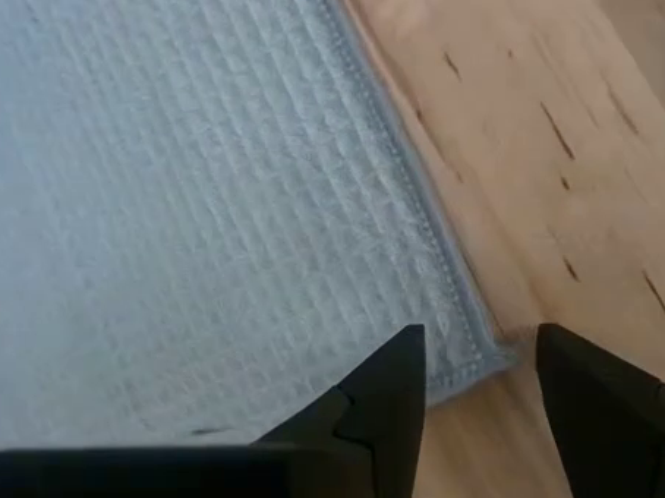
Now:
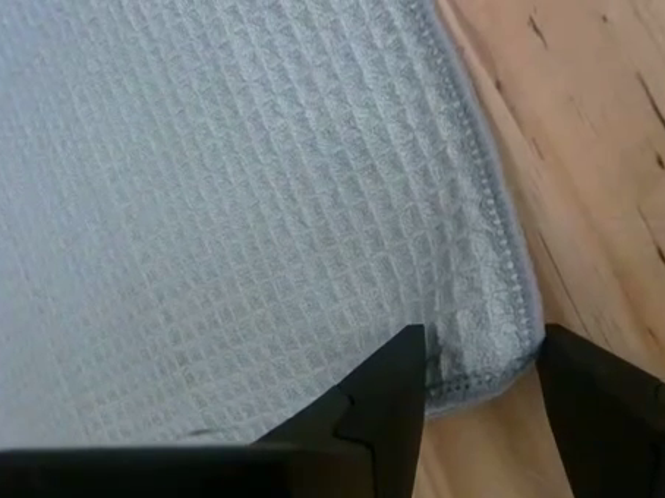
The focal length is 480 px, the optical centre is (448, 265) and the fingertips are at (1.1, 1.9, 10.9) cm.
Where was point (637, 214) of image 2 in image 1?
[548, 233]
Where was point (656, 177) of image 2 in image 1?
[562, 198]
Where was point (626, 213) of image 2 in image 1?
[537, 231]
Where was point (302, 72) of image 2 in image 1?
[237, 103]
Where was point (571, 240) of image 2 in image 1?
[490, 258]
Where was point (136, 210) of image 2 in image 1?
[78, 237]
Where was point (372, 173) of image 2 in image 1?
[306, 198]
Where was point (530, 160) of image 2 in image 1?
[451, 184]
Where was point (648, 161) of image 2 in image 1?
[554, 184]
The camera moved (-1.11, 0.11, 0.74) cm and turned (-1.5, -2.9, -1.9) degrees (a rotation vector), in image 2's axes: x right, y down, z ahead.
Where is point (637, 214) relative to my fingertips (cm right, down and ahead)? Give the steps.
In image 1: (548, 233)
Lens distortion: small
Corrected for the turn = (548, 233) rotated by (1.5, 2.9, 1.9) degrees = (575, 224)
Disparity in x = 575 - 637 = -62 px
Pixels from centre = 575 - 448 = 127 px
Depth = (focal length · move right - pixels from centre · move ahead) / disparity = (480 · (-1.11) - 127 · 0.74) / (-62) = (-532.8 - 93.98) / (-62) = -626.78 / (-62) = 10.1 cm
Right of the camera = (x - centre x) · depth / focal length = (637 - 448) · 10.1 / 480 = 4.0 cm
Down from the camera = (y - centre y) · depth / focal length = (214 - 265) · 10.1 / 480 = -1.1 cm
Offset = (right, down, depth) - fingertips = (4.0, -1.1, 10.1) - (1.1, 1.9, 10.9) = (2.9, -3.0, -0.8) cm
If I closed now, would that point be between the fingertips? no
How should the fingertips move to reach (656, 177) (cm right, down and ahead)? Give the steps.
In image 1: (562, 198)
Lens distortion: small
Corrected for the turn = (562, 198) rotated by (1.5, 2.9, 1.9) degrees = (591, 188)
Disparity in x = 591 - 656 = -65 px
Pixels from centre = 591 - 448 = 143 px
Depth = (focal length · move right - pixels from centre · move ahead) / disparity = (480 · (-1.11) - 143 · 0.74) / (-65) = (-532.8 - 105.82) / (-65) = -638.62 / (-65) = 9.8 cm
Right of the camera = (x - centre x) · depth / focal length = (656 - 448) · 9.8 / 480 = 4.2 cm
Down from the camera = (y - centre y) · depth / focal length = (177 - 265) · 9.8 / 480 = -1.8 cm
Offset = (right, down, depth) - fingertips = (4.2, -1.8, 9.8) - (1.1, 1.9, 10.9) = (3.1, -3.7, -1.1) cm
If I closed now, would that point be between the fingertips? no
